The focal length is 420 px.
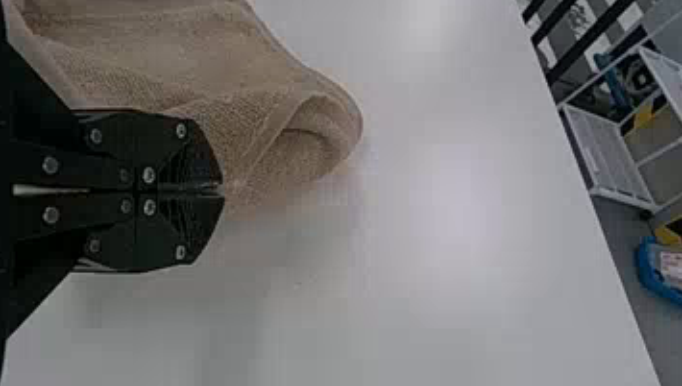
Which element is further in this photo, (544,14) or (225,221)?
(544,14)

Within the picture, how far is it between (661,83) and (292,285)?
197.6 centimetres

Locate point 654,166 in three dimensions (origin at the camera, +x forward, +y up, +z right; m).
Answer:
(1.964, 0.133, 1.545)

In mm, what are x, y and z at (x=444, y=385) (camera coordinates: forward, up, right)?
(250, -116, 63)

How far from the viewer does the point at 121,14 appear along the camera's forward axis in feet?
0.925

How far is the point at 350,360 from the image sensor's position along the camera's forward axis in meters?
0.238

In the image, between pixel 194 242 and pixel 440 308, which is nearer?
pixel 194 242

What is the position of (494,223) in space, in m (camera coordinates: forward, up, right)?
(0.341, -0.025, 0.128)

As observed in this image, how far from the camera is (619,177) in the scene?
6.227ft

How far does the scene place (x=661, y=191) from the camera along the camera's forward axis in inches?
75.20

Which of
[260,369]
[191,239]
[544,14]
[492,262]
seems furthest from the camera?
[544,14]

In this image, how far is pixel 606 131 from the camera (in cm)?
208.5

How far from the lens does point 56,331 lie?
197 millimetres

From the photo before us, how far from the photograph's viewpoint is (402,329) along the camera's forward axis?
260 millimetres

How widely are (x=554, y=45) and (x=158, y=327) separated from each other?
2.973 metres

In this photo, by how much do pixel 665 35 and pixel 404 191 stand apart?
2.447 m

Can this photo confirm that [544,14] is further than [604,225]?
Yes

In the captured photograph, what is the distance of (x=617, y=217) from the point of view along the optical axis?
6.071ft

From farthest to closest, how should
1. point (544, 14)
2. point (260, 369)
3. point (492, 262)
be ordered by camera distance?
point (544, 14), point (492, 262), point (260, 369)

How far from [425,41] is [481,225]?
0.766ft

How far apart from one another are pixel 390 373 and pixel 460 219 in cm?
13.7

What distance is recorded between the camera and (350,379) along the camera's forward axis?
0.761ft

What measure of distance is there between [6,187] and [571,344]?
1.112 ft
